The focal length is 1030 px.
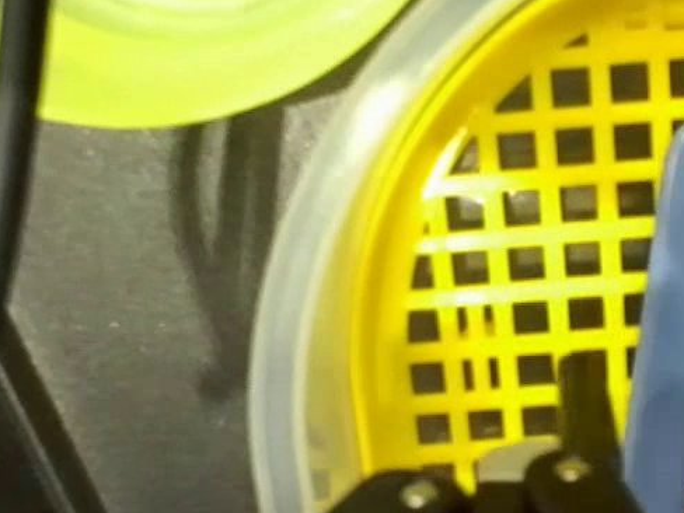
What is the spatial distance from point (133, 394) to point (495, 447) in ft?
0.289

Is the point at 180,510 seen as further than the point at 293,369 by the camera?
Yes

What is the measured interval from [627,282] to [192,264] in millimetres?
96

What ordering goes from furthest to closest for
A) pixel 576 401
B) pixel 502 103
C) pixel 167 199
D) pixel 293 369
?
1. pixel 167 199
2. pixel 502 103
3. pixel 293 369
4. pixel 576 401

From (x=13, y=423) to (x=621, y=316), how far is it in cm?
14.1

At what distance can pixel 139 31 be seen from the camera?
0.214 meters

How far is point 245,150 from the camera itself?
0.747ft

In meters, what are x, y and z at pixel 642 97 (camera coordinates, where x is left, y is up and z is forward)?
(-0.056, 0.030, 0.187)

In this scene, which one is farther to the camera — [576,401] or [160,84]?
[160,84]

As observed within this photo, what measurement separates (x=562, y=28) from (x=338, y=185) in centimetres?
5.3

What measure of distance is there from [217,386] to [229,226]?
0.121ft

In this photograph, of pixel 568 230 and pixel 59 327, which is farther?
pixel 59 327

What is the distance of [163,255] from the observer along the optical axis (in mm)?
236

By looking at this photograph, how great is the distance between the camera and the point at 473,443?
0.208m

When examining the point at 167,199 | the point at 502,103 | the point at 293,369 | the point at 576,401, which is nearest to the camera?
the point at 576,401

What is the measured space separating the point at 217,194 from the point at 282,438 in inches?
3.00

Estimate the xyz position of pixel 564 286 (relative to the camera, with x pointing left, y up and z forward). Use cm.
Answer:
(-4.3, -0.6, 19.7)

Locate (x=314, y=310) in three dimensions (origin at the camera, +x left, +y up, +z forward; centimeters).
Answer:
(0.4, -0.9, 16.5)

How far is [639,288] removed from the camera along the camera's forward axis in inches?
7.65

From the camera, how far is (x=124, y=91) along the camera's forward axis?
190 mm

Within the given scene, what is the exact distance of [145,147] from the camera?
0.758ft

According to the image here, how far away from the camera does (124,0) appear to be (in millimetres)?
216

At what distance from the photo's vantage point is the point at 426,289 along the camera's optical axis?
0.666 feet
